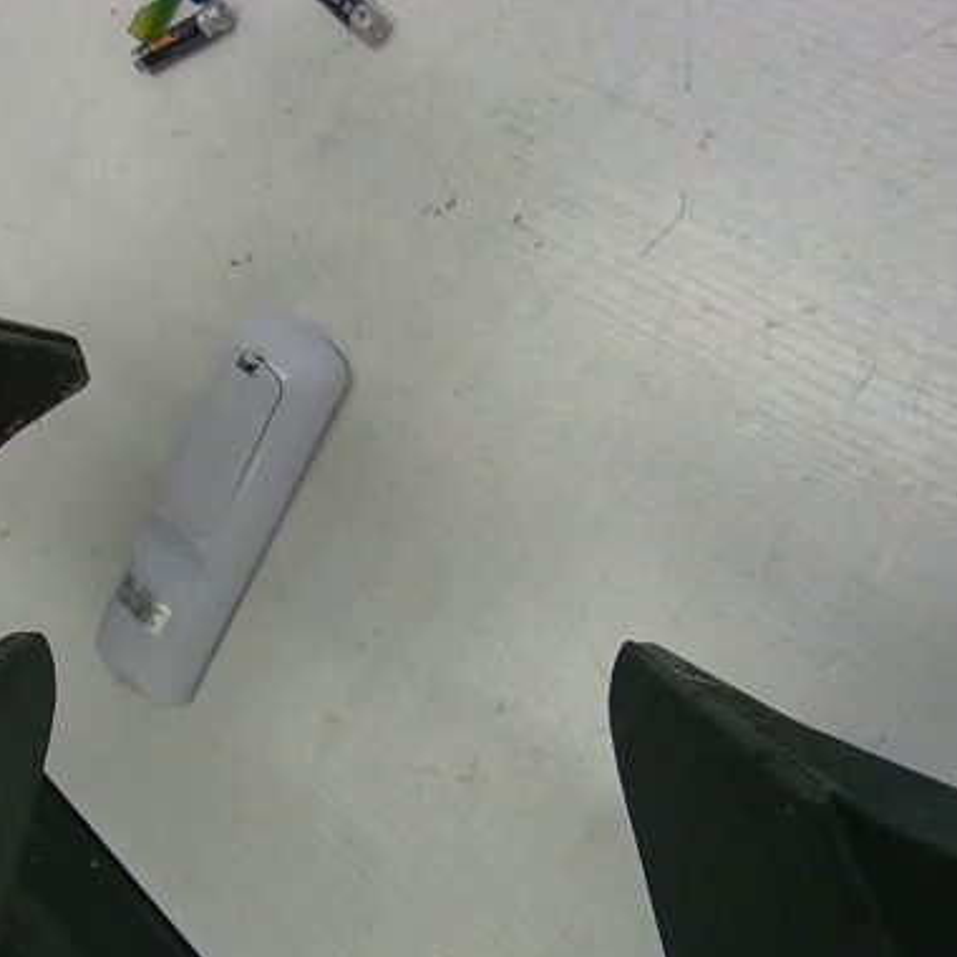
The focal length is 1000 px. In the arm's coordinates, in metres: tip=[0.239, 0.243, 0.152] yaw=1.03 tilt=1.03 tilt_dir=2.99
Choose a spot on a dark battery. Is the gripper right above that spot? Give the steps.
Dark battery: at (205, 26)
Where the gripper would land: (620, 627)
Gap right in the image ≈ -0.144 m
Gap up in the image ≈ 0.210 m
Image right, in the arm's axes = (cos(yaw), sin(yaw)) = (cos(1.03), sin(1.03)) = (0.515, 0.857)
Image up, in the arm's axes = (-sin(yaw), cos(yaw)) = (-0.857, 0.515)
Move = gap right · image right + gap up · image up = -0.144 · (0.515, 0.857) + 0.210 · (-0.857, 0.515) = (-0.254, -0.015) m
Target = tip + move = (0.239, 0.243) + (-0.254, -0.015) = (-0.015, 0.228) m
Length of the move = √((-0.254)² + (-0.015)²) = 0.254 m
Lined up (within 0.02 m)? 0.254 ≥ 0.02, so no
